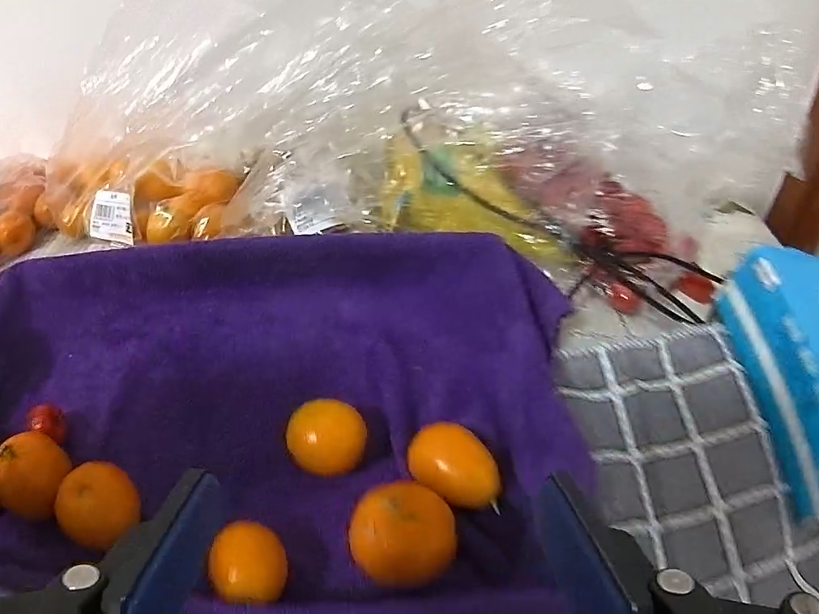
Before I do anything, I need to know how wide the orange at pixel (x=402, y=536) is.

roughly 42mm

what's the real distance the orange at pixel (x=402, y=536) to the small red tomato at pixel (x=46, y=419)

roughly 190mm

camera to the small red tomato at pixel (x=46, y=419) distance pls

roughly 218mm

